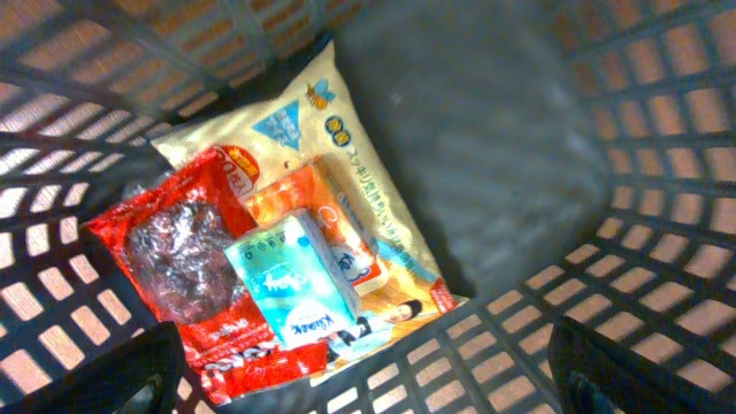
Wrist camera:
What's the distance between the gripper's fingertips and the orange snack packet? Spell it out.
fourteen centimetres

